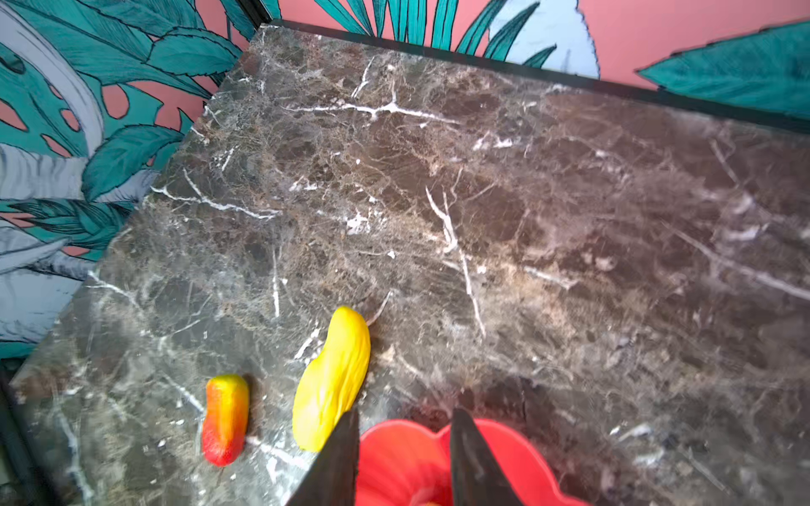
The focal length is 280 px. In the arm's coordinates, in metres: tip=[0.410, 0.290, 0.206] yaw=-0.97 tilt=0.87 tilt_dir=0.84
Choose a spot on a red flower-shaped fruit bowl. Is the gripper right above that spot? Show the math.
Red flower-shaped fruit bowl: pixel (403, 473)
Where the gripper would land: (456, 392)
Offset right in the image ≈ -0.049 m
Offset up in the image ≈ -0.061 m
Image right, in the arm's axes = (cos(yaw), sin(yaw)) = (cos(-0.97), sin(-0.97)) = (0.565, -0.825)
Image up, in the arm's axes = (-sin(yaw), cos(yaw)) = (0.825, 0.565)
Move = offset right × image right + offset up × image up = -0.049 × (0.565, -0.825) + (-0.061) × (0.825, 0.565) = (-0.078, 0.006) m
Goal = tip + move = (0.410, 0.290) + (-0.078, 0.006) = (0.332, 0.296) m
Length of the move = √((-0.078)² + 0.006²) = 0.078 m
Lined up (within 0.02 m)? 0.078 ≥ 0.02, so no
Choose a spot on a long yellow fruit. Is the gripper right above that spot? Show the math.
Long yellow fruit: pixel (333, 376)
Where the gripper would land: (456, 392)
Offset right in the image ≈ -0.110 m
Offset up in the image ≈ 0.013 m
Image right, in the arm's axes = (cos(yaw), sin(yaw)) = (cos(-0.97), sin(-0.97)) = (0.565, -0.825)
Image up, in the arm's axes = (-sin(yaw), cos(yaw)) = (0.825, 0.565)
Move = offset right × image right + offset up × image up = -0.110 × (0.565, -0.825) + 0.013 × (0.825, 0.565) = (-0.051, 0.098) m
Goal = tip + move = (0.410, 0.290) + (-0.051, 0.098) = (0.359, 0.388) m
Length of the move = √((-0.051)² + 0.098²) = 0.110 m
Lined up (within 0.02 m)? 0.110 ≥ 0.02, so no
